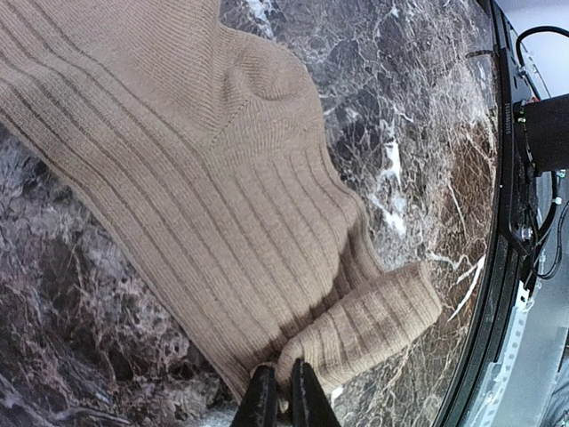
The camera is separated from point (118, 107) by 73 mm.
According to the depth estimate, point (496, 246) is 180 mm from the camera.
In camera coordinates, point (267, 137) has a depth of 95 mm.
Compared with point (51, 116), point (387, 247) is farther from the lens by 62 mm.
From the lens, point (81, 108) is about 68 mm away.
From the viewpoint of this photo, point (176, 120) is 81 mm away.
